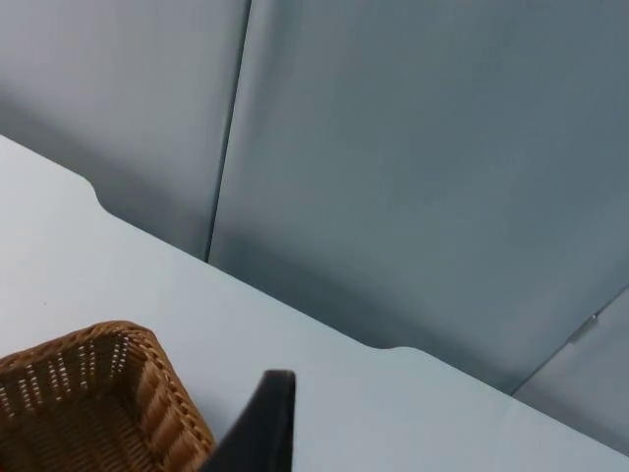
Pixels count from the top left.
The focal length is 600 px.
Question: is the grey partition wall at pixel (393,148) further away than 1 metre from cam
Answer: No.

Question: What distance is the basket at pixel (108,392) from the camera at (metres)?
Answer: Approximately 0.547 metres.

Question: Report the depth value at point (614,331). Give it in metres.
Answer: Approximately 0.577 metres.

